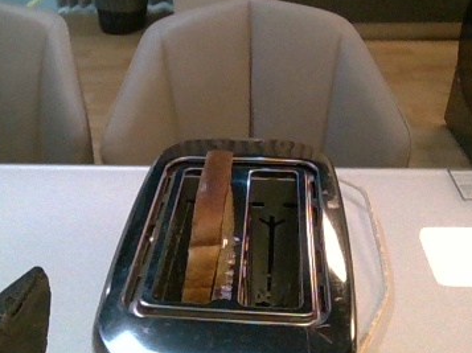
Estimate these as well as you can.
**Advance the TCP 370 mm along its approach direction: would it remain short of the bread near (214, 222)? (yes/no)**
no

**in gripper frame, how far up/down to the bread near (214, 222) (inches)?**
down: 5.0

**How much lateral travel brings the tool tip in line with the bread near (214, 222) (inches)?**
left: 0.5

